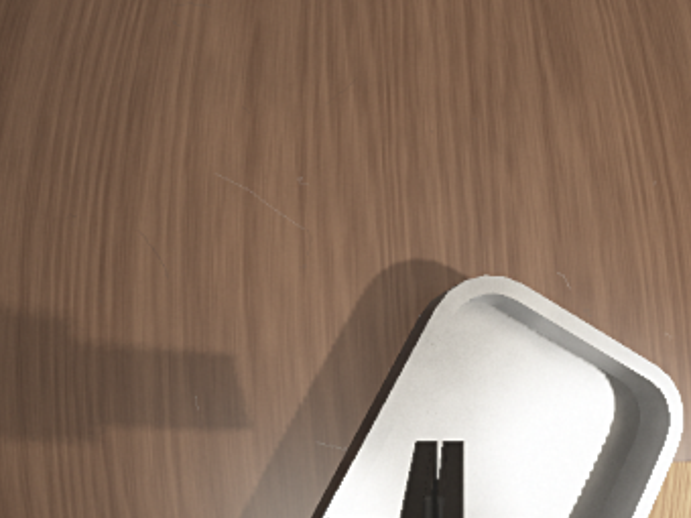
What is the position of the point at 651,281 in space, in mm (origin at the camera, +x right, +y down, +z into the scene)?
(131, 10, 226)

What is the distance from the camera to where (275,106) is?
0.736ft

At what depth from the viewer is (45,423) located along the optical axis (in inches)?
7.63

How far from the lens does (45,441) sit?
0.631 feet

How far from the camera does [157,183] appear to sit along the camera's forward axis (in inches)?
8.44

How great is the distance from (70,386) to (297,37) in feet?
0.533

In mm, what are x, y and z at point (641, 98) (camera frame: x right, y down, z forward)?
(137, -78, 244)

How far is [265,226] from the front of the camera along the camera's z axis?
0.215 meters

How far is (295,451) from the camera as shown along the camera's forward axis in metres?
0.201

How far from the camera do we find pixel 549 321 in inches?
7.64

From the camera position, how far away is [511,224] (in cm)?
22.5

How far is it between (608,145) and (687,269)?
67 mm

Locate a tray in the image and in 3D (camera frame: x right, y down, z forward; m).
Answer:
(529, 443), at (0.068, 0.070, 0.204)
